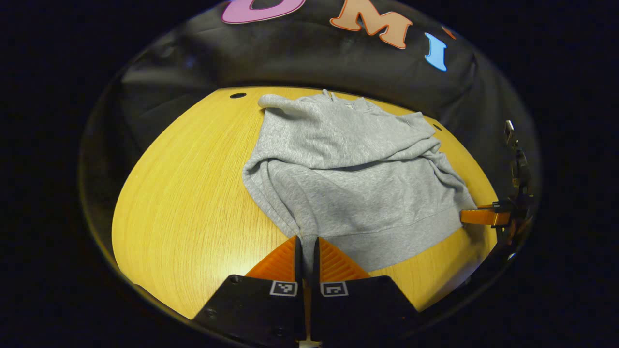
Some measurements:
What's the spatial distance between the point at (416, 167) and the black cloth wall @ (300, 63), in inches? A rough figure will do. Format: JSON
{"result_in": 20}

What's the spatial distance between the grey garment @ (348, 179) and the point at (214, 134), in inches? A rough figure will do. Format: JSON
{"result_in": 10}

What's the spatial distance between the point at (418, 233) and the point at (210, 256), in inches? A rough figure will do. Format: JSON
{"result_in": 10}

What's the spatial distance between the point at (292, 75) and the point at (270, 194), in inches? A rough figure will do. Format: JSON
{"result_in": 20}

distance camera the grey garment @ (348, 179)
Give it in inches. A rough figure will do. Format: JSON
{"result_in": 7}

